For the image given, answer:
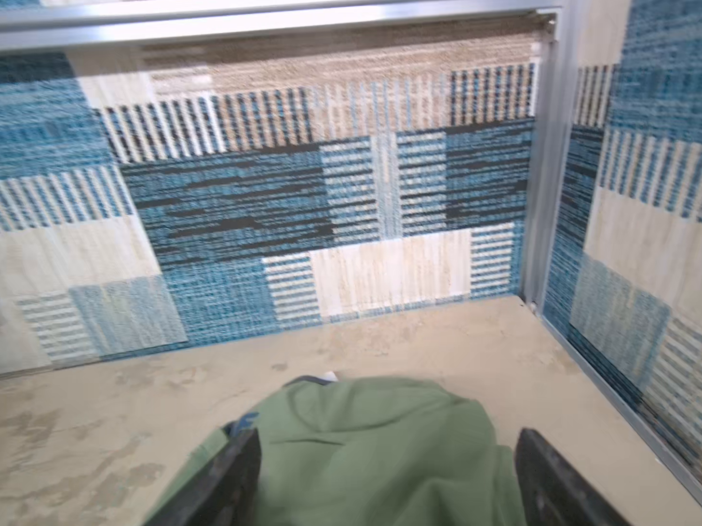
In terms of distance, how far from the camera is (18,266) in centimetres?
49.1

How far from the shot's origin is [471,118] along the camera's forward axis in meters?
0.430

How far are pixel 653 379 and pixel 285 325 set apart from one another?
493 millimetres

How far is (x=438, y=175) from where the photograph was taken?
46.1 centimetres

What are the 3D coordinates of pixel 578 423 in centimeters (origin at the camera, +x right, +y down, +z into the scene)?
(23.2, 15.4, 30.5)

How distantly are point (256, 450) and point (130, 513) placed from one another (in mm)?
322

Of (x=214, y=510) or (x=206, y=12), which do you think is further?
(x=206, y=12)

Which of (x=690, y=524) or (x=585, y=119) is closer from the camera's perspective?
(x=690, y=524)

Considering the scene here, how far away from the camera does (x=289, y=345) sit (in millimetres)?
483

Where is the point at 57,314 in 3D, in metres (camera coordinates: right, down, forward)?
(-0.419, 0.070, 0.520)

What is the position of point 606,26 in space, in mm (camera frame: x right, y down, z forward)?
(275, -238, 323)

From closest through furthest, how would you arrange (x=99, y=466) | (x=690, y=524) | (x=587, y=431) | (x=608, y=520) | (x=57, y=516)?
1. (x=608, y=520)
2. (x=690, y=524)
3. (x=587, y=431)
4. (x=57, y=516)
5. (x=99, y=466)

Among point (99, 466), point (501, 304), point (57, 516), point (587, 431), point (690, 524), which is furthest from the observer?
point (501, 304)

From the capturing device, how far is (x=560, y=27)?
14.06 inches

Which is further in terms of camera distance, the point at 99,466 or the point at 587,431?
the point at 99,466

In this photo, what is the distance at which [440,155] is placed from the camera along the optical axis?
44.9 centimetres

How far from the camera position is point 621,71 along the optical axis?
311 mm

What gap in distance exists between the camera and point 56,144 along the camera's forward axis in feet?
1.417

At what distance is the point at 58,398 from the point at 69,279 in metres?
0.148

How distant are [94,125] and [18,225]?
0.170 metres

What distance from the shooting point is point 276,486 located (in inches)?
7.75

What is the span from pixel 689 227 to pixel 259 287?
51.8 cm

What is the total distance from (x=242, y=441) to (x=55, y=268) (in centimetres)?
55.1
